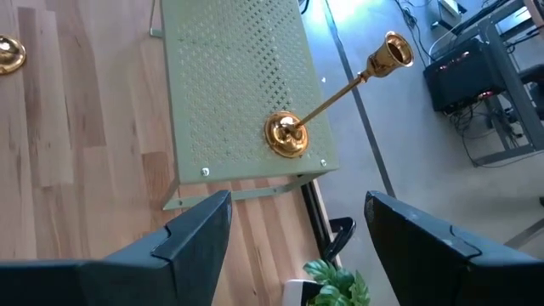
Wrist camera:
Prompt: Where along the depth axis is pixel (x=457, y=93), counting from the camera? (in metres)
Response: 2.24 m.

Prompt: Estimate depth: the shelf located at (x=234, y=94). (in metres)
Response: 0.36 m.

Prompt: how far away is pixel (x=471, y=246) from the camera in this shot
(in metres)
Response: 0.06 m.

Prompt: camera to pixel (x=396, y=21) distance pls
(in metres)
Response: 2.76 m.

Prompt: Taking depth into account, what's the distance between pixel (x=365, y=50) and the shelf located at (x=234, y=94)? (in metres)
Response: 2.26 m.

Prompt: If you stretched a string from pixel (x=396, y=21) straight to pixel (x=457, y=93), how long would it be? (in metres)
Response: 1.03 m.

